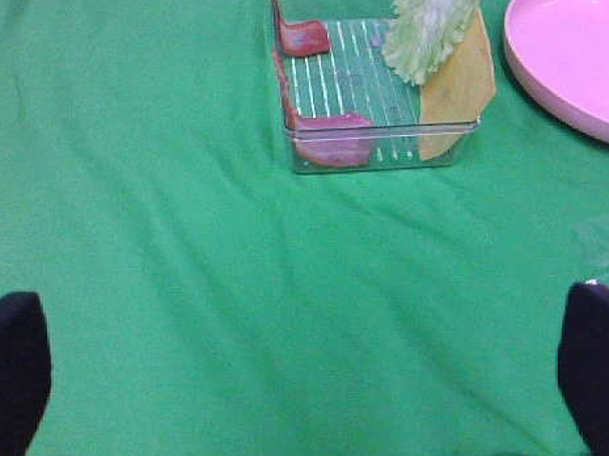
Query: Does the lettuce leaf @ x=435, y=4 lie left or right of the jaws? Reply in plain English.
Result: To reach the lettuce leaf @ x=435, y=4, the hand has to go right.
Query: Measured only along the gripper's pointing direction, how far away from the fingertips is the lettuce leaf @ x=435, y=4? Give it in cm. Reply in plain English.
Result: To be level with the lettuce leaf @ x=435, y=4, the gripper must still advance 41.5 centimetres.
